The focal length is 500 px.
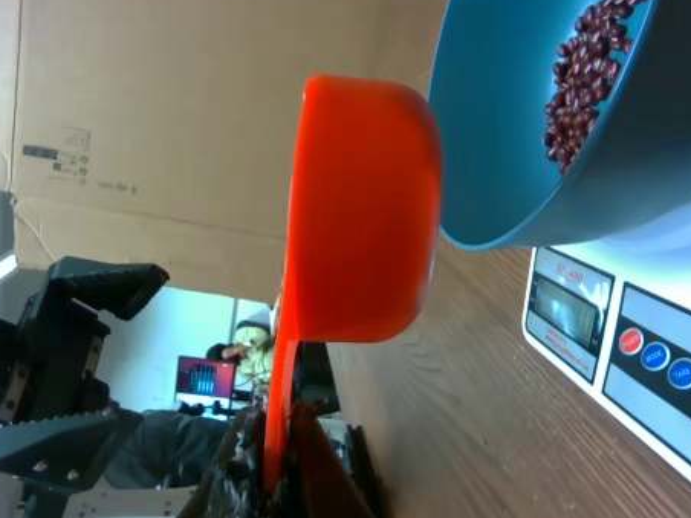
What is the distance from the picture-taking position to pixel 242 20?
0.866 m

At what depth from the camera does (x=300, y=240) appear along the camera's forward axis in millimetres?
93

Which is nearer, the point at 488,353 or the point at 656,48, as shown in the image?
the point at 656,48

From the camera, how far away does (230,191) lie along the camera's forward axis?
99.0cm

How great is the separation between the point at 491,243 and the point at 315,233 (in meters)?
0.108

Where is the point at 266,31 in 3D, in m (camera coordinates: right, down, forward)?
(-0.144, -0.413, 0.882)

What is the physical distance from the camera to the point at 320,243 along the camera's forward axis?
3.66 inches

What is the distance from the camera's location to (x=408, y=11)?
77.4 cm

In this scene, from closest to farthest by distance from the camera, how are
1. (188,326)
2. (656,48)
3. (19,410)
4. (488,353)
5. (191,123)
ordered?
(656,48)
(19,410)
(488,353)
(191,123)
(188,326)

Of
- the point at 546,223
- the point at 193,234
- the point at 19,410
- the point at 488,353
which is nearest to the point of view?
the point at 546,223

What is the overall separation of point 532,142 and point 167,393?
364.7cm

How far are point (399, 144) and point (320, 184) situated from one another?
0.057ft

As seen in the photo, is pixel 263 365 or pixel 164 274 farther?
pixel 263 365

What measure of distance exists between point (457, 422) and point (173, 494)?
1.108 feet

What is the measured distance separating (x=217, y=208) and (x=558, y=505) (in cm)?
84.1

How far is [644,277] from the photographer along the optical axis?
8.85 inches

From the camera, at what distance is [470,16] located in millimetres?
266

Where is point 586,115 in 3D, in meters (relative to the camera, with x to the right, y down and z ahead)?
(0.110, -0.066, 0.241)

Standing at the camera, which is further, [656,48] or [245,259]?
[245,259]

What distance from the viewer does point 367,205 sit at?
0.307 ft

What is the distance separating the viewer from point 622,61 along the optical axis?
0.224 metres

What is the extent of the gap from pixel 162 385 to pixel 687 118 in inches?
146.73

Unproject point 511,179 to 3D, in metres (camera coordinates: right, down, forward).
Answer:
(0.083, -0.040, 0.261)
